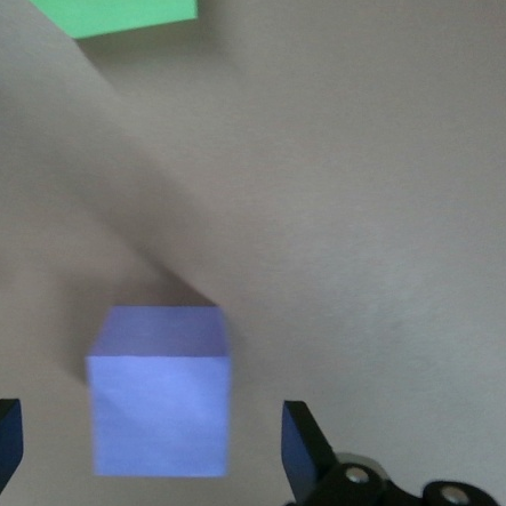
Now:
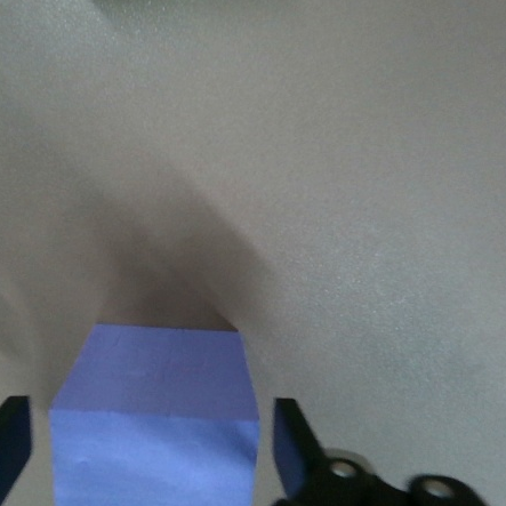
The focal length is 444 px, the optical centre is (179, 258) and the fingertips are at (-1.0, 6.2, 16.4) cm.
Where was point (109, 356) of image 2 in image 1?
[124, 325]
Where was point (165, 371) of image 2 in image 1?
[164, 332]
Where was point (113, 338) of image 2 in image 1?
[126, 314]
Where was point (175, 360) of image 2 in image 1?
[171, 325]
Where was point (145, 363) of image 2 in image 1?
[150, 328]
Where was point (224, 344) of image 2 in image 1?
[208, 315]
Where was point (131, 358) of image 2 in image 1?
[140, 325]
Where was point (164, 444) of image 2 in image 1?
[167, 376]
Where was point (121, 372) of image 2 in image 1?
[134, 334]
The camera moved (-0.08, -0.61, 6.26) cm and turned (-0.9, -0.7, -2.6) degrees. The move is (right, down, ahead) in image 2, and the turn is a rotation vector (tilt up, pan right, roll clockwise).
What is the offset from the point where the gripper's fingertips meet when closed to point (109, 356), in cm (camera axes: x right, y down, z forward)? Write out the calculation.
Same point in image 1: (124, 325)
Lens distortion: small
Corrected for the turn = (124, 325) rotated by (0.9, 0.7, 2.6) degrees = (127, 315)
Disparity in y = 315 - 356 = -41 px
Pixels from centre = 315 - 258 = 57 px
Depth = (focal length * move down - pixels from centre * move ahead) / disparity = (444 * (-0.61) - 57 * 6.26) / (-41) = (-270.84 - 356.82) / (-41) = -627.66 / (-41) = 15.3 cm
Right of the camera = (x - centre x) * depth / focal length = (109 - 179) * 15.3 / 444 = -2.4 cm
Down from the camera = (y - centre y) * depth / focal length = (356 - 258) * 15.3 / 444 = 3.4 cm
From the fingertips = (right, down, depth) - fingertips = (-2.4, 3.4, 15.3) - (-1.0, 6.2, 16.4) = (-1.4, -2.8, -1.1) cm
Between the fingers? no
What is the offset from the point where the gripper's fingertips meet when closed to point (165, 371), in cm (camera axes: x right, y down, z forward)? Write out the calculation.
Same point in image 1: (164, 332)
Lens distortion: small
Corrected for the turn = (164, 332) rotated by (0.9, 0.7, 2.6) degrees = (166, 324)
Disparity in y = 324 - 371 = -47 px
Pixels from centre = 324 - 258 = 66 px
Depth = (focal length * move down - pixels from centre * move ahead) / disparity = (444 * (-0.61) - 66 * 6.26) / (-47) = (-270.84 - 413.16) / (-47) = -684 / (-47) = 14.6 cm
Right of the camera = (x - centre x) * depth / focal length = (165 - 179) * 14.6 / 444 = -0.5 cm
Down from the camera = (y - centre y) * depth / focal length = (371 - 258) * 14.6 / 444 = 3.7 cm
From the fingertips = (right, down, depth) - fingertips = (-0.5, 3.7, 14.6) - (-1.0, 6.2, 16.4) = (0.5, -2.5, -1.8) cm
Between the fingers? no
